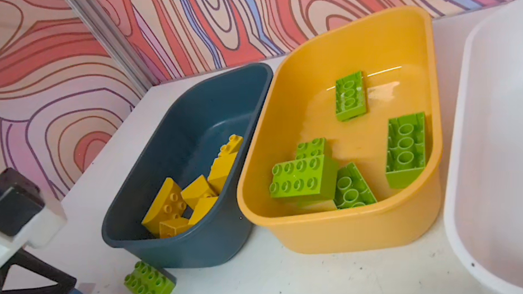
[INFO] the lime green brick at (302,178) grip opening (cm): 3.6
[INFO] the yellow tub camera range (cm): 40.9
[INFO] the lime green brick at (302,178) length (cm): 5.7
[INFO] the yellow tub at (384,46) to the green lego at (406,132) straight line (cm): 12.3
[INFO] camera-to-green lego at (406,132) distance (cm): 33.4
